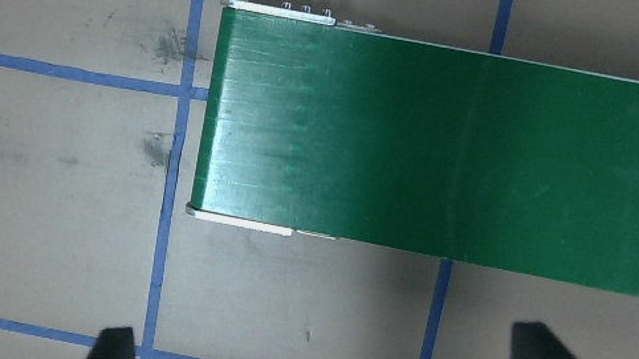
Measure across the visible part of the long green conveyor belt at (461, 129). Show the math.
Physical span ≈ 14.5 cm
Edge pixels: (438, 255), (476, 53)
Apparent span = sqrt((476 - 438)^2 + (255 - 53)^2) = 206 px
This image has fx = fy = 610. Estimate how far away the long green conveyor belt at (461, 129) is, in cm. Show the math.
Distance = focal length * physical span / apparent span = 610 * 14.5 / 206 = 42.9 cm
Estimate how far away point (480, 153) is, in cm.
42.6
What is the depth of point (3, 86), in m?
0.52
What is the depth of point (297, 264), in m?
0.52
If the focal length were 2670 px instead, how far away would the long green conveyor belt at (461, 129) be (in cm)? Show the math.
Distance = focal length * physical span / apparent span = 2670 * 14.5 / 206 = 187.9 cm
